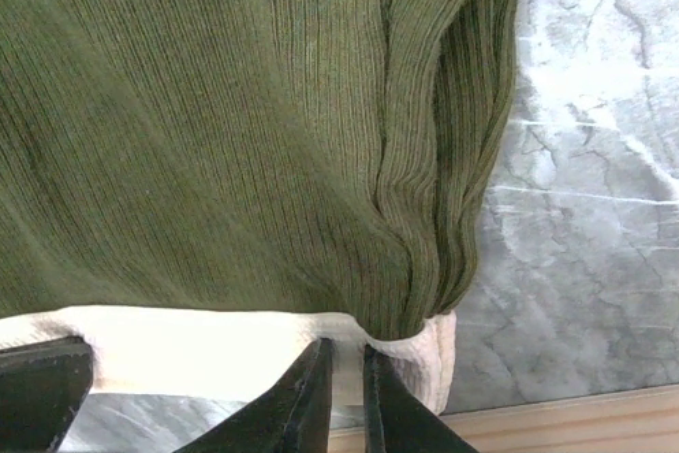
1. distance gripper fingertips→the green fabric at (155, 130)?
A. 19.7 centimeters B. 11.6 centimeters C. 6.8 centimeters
C
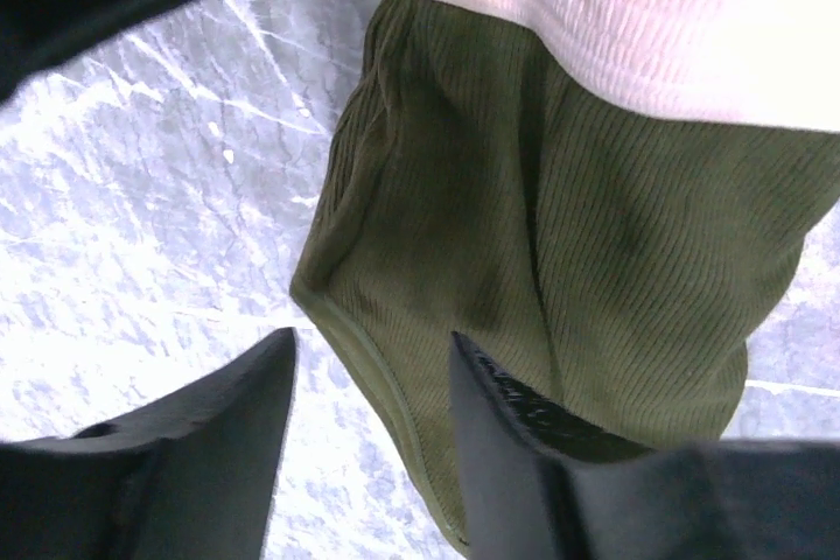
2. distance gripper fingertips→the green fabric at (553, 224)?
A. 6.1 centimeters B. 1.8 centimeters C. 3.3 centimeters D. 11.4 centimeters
A
